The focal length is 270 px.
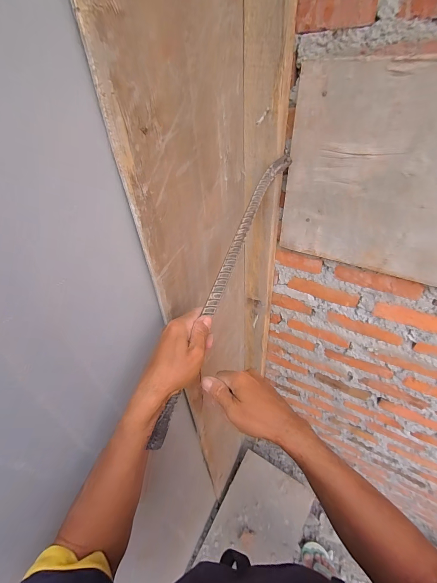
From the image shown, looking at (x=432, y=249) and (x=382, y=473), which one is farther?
(x=382, y=473)

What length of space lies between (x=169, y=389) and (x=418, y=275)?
1.454 ft

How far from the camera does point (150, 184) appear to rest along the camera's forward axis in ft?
0.961

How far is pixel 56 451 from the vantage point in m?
0.312

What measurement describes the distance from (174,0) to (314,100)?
0.747 feet

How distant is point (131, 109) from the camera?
0.247m

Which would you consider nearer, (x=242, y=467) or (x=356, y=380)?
(x=356, y=380)

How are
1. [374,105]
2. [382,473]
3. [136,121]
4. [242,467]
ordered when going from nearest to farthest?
[136,121] → [374,105] → [382,473] → [242,467]

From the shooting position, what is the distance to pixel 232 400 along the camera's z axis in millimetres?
333

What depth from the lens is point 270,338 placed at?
0.784 m

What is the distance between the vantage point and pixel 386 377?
2.140 feet

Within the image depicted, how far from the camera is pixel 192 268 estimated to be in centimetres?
42.1

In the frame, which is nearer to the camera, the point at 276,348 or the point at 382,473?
the point at 276,348

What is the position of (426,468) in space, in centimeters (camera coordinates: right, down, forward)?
(58.7, 50.0, 76.6)

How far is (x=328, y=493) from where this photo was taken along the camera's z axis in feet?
0.970

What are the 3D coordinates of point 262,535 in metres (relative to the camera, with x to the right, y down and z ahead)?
(0.155, 0.867, 0.965)

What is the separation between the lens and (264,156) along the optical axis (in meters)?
0.450

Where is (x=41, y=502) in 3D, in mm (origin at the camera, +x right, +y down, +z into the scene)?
(-198, 236, 304)

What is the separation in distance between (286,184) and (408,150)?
0.589 feet

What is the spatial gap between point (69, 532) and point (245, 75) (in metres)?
0.601

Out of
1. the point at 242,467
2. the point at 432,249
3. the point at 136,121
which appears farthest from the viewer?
the point at 242,467

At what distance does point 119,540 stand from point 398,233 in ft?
1.842

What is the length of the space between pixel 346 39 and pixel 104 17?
0.311 meters
